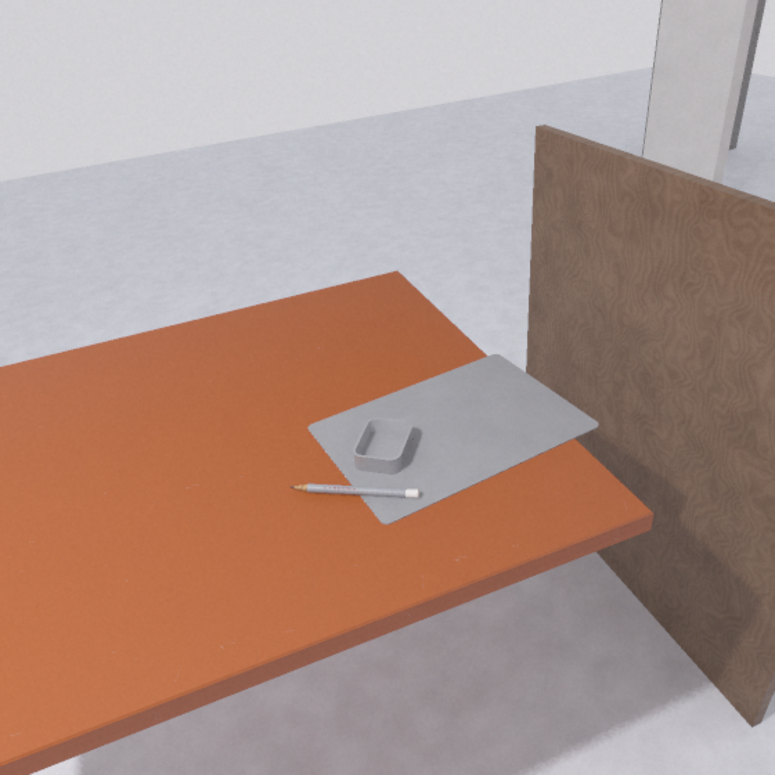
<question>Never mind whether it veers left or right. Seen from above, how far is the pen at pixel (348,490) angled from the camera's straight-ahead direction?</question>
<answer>77 degrees</answer>
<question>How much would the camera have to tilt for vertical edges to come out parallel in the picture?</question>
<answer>34 degrees</answer>
